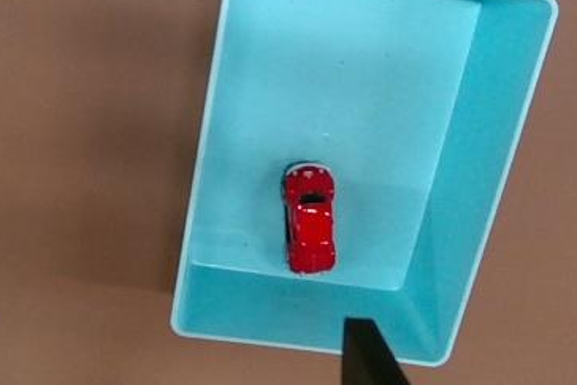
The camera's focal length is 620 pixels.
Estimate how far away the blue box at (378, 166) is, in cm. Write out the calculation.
Actual size ≈ 25.4 cm
Opposite edges: (200, 137), (500, 187)
Apparent size = √((500 - 200)² + (187 - 137)²) = 304 px
Distance = focal length · actual size / apparent size = 620 · 25.4 / 304 = 51.8 cm
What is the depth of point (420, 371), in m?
0.641
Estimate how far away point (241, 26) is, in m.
0.540
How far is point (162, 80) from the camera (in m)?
0.553
